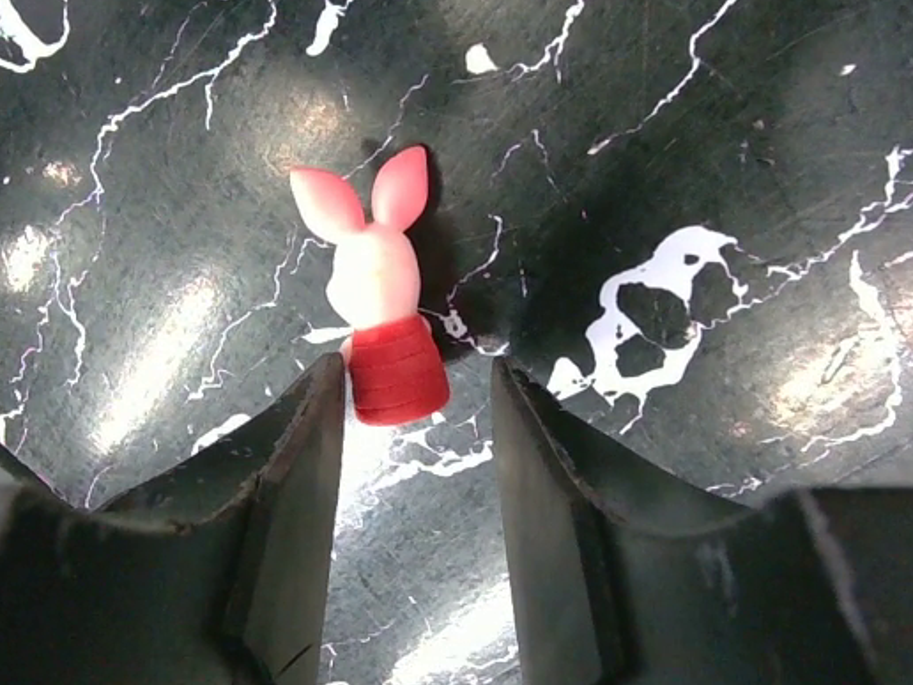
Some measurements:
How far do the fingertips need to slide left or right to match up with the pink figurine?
0.3 centimetres left.
